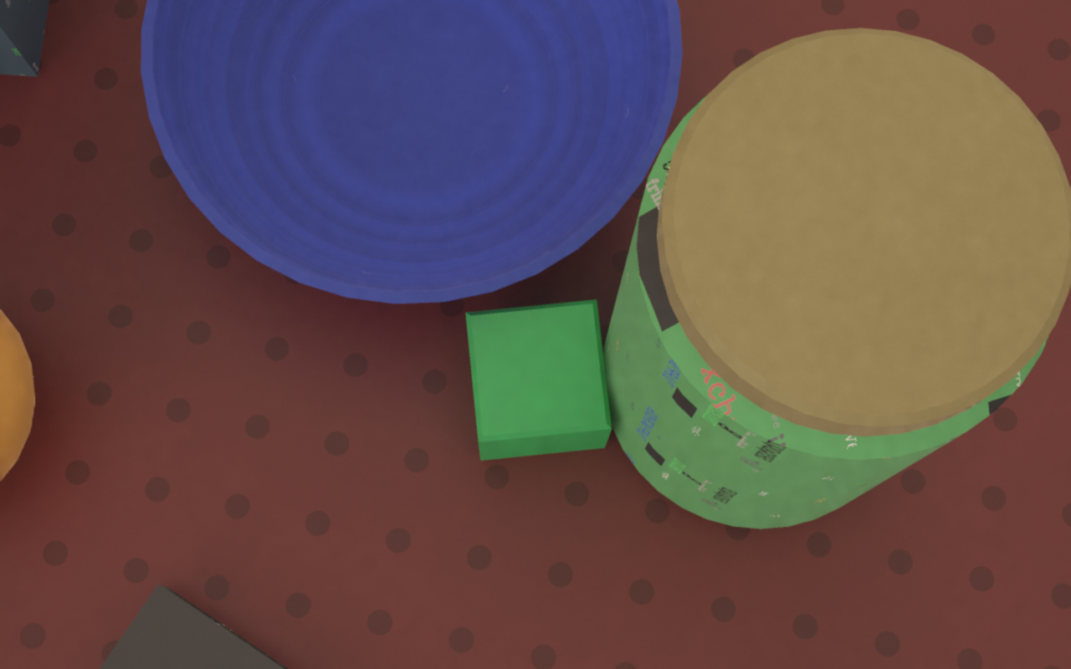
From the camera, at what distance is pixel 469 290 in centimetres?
41.5

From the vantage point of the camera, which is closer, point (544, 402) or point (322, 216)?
point (544, 402)

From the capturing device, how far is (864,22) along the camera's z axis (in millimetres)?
478

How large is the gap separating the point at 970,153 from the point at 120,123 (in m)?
0.26

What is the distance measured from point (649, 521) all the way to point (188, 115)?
167mm

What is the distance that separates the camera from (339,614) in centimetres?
43.8

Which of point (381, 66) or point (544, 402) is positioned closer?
point (544, 402)

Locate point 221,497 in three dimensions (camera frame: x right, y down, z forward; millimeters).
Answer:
(-86, 45, 444)

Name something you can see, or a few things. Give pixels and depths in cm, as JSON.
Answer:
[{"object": "jar", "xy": [833, 275], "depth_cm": 30.2}]

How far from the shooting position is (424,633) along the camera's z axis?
43.7 cm

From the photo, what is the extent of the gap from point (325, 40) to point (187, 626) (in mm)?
170

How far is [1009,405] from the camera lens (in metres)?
0.45

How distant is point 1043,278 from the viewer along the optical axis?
303mm

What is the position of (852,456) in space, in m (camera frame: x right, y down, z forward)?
(0.061, 0.024, 0.314)

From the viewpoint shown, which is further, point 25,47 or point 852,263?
point 25,47

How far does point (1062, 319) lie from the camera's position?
459mm

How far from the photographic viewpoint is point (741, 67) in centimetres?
31.3

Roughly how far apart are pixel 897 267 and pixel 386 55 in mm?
211
